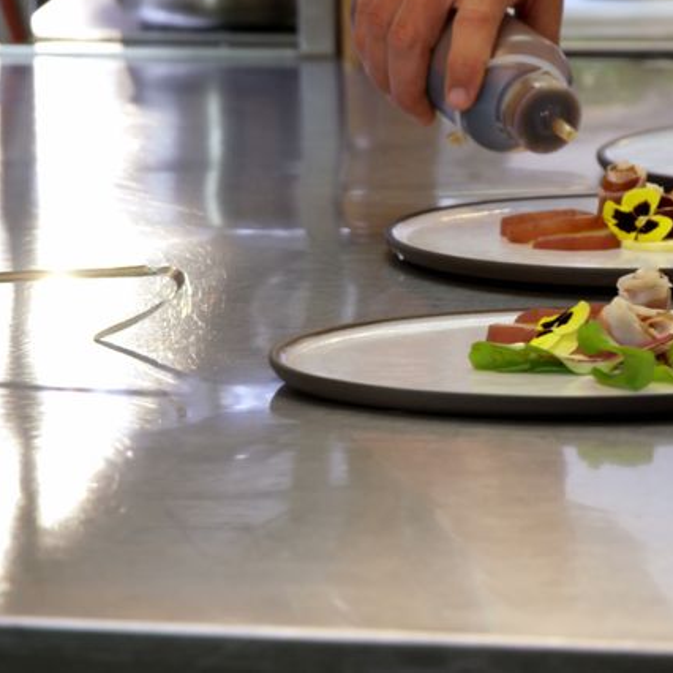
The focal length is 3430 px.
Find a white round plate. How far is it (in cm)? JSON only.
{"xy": [476, 392], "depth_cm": 148.9}
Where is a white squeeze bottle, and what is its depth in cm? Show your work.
Location: (514, 93)
Edges: (432, 68), (579, 112)
Size in pixels = √((579 − 432)² + (112 − 68)²) = 153 px
Actual size ≈ 8.1 cm
Depth = focal length × actual size / size in pixels = 3430 × 8.1 / 153 = 181.6 cm
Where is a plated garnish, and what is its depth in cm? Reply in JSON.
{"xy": [651, 221], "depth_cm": 180.8}
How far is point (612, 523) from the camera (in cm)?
135.9
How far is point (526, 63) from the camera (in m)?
1.832
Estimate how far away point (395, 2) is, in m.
1.963
